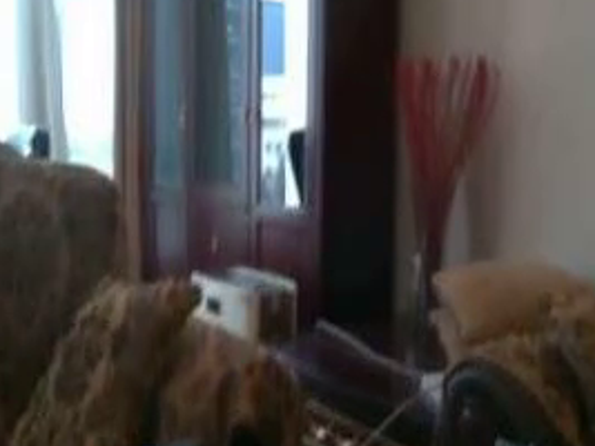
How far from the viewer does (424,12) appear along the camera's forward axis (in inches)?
115.99

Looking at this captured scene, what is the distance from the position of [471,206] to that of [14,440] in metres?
1.763

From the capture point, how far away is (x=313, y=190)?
2.879 meters

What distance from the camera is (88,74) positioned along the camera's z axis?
4.000m

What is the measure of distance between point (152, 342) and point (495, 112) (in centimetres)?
158.3

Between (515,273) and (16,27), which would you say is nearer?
(515,273)

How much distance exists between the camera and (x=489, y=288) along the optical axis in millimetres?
2171

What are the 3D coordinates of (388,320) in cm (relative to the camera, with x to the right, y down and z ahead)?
(36.4, 28.9, 290.3)

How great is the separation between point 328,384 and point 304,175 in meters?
0.924

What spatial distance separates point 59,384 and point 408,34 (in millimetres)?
1883

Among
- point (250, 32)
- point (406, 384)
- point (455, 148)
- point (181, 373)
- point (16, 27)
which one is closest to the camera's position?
point (181, 373)

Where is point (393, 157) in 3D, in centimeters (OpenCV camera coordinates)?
(40.3, -21.0, 306.2)

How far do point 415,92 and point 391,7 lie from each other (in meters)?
0.443

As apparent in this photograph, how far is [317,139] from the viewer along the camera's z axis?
2837mm

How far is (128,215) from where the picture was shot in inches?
161.23

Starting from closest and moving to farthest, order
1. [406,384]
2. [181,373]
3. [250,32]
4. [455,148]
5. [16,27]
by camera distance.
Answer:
[181,373] → [406,384] → [455,148] → [250,32] → [16,27]

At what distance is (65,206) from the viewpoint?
6.417 feet

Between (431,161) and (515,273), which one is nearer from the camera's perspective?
(515,273)

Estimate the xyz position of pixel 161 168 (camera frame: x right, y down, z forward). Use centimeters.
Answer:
(-73.7, -22.4, 394.0)

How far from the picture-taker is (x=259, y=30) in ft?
10.406

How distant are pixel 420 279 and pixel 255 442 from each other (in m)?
1.289

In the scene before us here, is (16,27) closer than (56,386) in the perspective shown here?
No

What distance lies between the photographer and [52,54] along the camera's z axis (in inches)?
150.88
